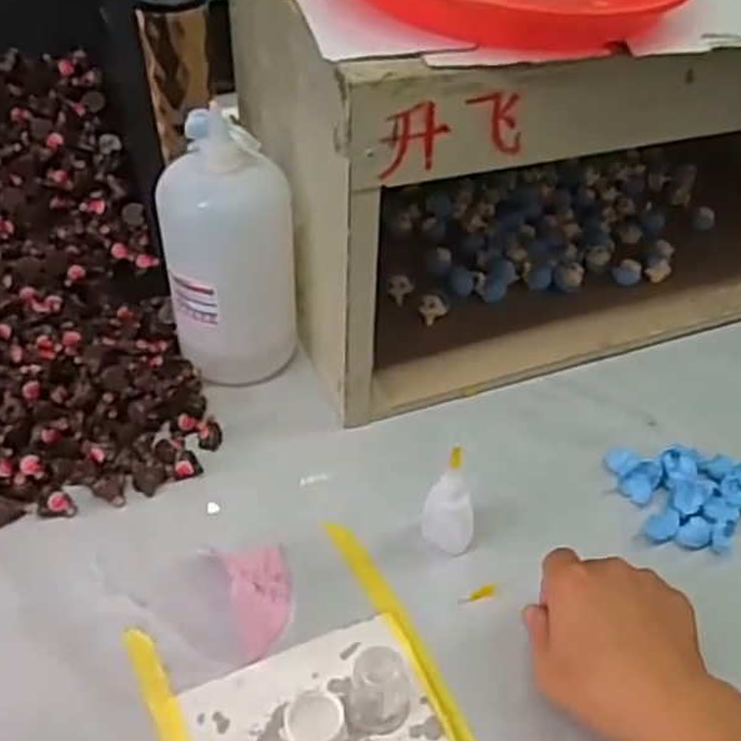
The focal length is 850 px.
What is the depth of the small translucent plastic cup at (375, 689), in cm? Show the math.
Edge pixels: (379, 645), (379, 734)
Real size ≈ 5.1 cm
Size in pixels = 734 - 645 = 89 px
Depth = focal length × real size / size in pixels = 850 × 5.1 / 89 = 48.7 cm
